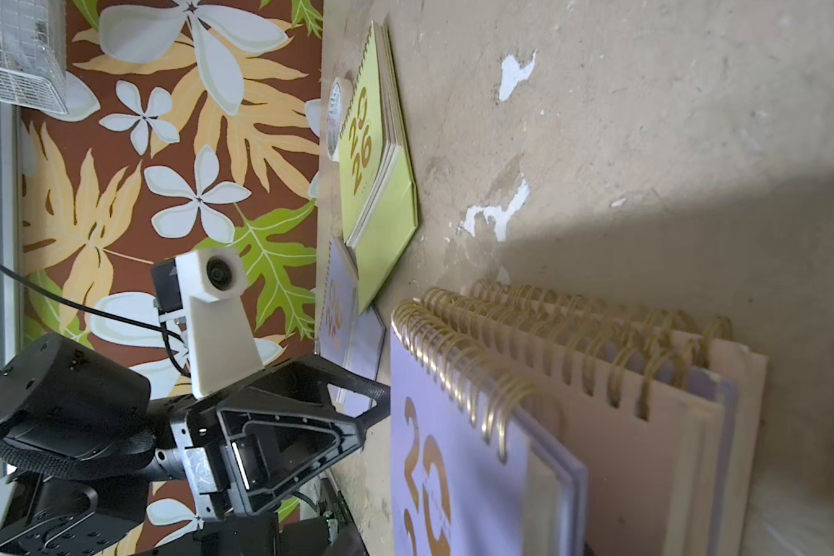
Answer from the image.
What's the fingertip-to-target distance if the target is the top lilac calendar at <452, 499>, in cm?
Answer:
roughly 2.1 cm
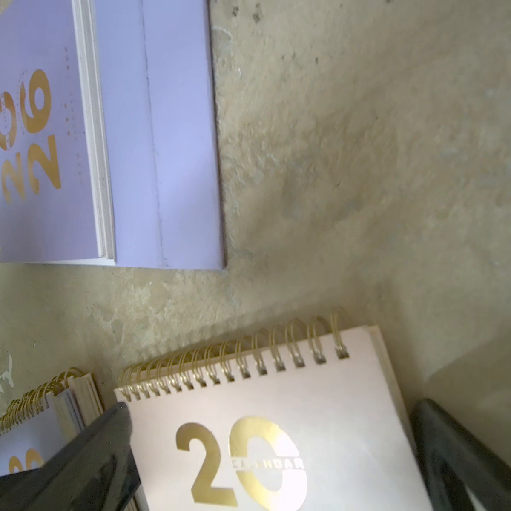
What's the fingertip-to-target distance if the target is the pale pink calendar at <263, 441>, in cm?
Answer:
roughly 2.4 cm
